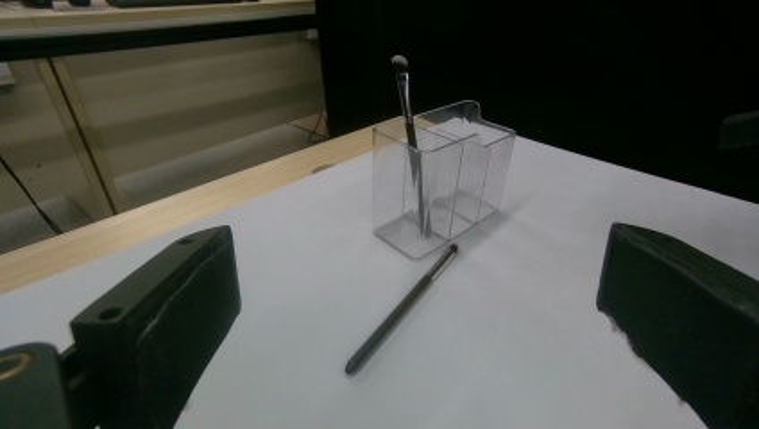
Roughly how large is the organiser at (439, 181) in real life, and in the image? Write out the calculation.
True span: about 12.5 cm
Edge pixels: (443, 108), (443, 243)
Span in pixels = 243 - 108 = 135 px
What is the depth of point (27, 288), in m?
0.289
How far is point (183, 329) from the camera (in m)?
0.066
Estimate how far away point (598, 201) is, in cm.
41.5
